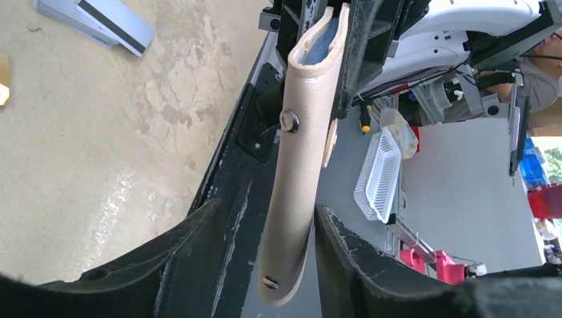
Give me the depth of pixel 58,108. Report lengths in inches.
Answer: Pixel 58,108 sits about 14.3 inches away.
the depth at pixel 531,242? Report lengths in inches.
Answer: 84.7 inches or so.
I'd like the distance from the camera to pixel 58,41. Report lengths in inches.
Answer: Maybe 15.0 inches.
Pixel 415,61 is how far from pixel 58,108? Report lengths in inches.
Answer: It's about 17.1 inches.
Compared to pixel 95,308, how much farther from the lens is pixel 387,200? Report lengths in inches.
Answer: The gap is 30.2 inches.
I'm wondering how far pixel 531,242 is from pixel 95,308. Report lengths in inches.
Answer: roughly 106.5 inches
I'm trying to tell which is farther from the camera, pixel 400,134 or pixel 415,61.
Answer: It would be pixel 400,134.
